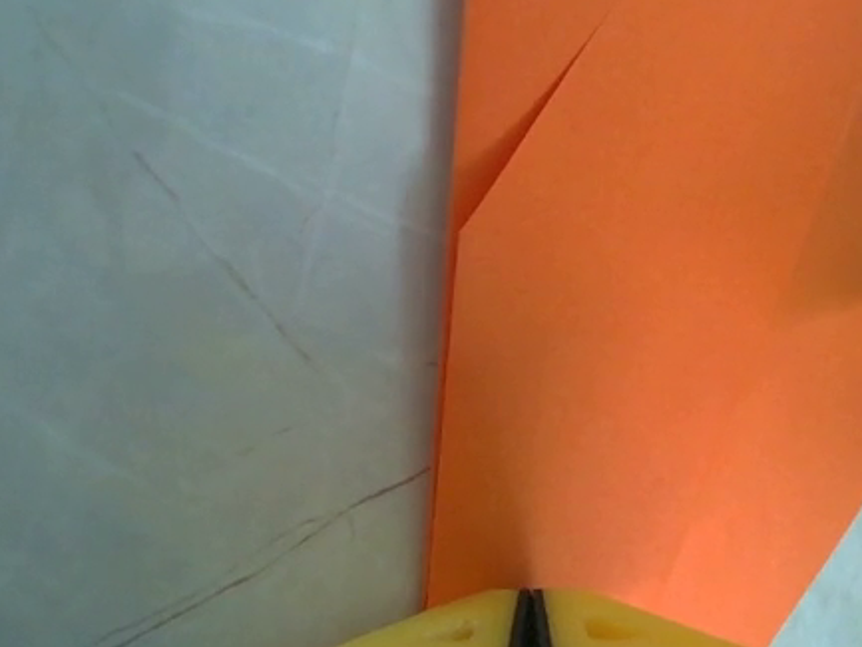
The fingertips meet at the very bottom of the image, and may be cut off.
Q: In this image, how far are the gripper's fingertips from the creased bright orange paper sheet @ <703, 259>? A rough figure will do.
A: 5 centimetres
